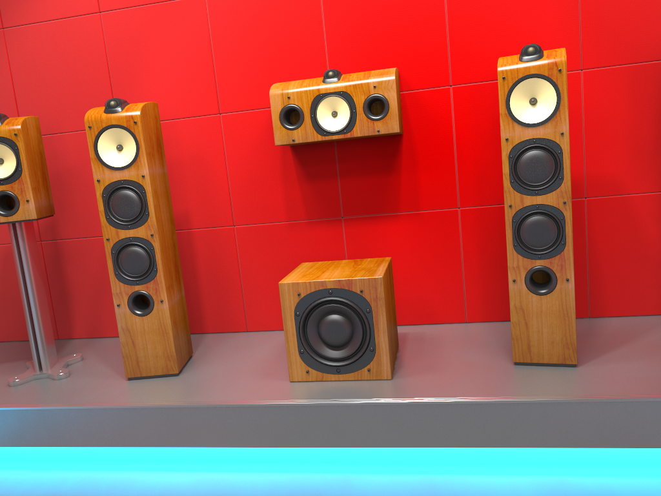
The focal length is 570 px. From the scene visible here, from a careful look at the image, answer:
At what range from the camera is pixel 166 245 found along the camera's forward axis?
219 cm

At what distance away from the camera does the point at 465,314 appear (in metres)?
2.48

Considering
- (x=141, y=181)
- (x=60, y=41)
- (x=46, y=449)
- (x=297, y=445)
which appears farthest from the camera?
(x=60, y=41)

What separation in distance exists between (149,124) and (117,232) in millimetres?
418

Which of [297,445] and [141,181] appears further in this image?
[141,181]

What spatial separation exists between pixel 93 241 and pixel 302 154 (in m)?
1.11

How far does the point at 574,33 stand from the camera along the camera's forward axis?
87.1 inches

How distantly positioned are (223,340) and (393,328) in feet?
2.85

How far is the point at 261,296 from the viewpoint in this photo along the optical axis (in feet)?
8.64

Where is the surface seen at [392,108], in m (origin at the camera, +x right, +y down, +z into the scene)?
(0.23, -0.53, 2.16)

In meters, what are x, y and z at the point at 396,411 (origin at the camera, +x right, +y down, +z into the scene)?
(0.20, 0.50, 1.77)

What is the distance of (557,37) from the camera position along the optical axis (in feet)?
7.30

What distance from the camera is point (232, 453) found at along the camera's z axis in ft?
6.76

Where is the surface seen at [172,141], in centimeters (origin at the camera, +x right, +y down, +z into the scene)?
(-71, -48, 259)

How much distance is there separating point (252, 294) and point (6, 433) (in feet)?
3.59

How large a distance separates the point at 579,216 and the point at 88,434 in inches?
80.2

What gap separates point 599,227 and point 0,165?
2359 millimetres

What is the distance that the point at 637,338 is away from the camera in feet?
6.89

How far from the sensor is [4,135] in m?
2.14

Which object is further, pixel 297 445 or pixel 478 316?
pixel 478 316

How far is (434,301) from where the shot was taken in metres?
2.49

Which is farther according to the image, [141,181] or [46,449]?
[46,449]

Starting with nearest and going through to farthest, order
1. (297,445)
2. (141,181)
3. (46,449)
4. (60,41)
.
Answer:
(297,445) < (141,181) < (46,449) < (60,41)
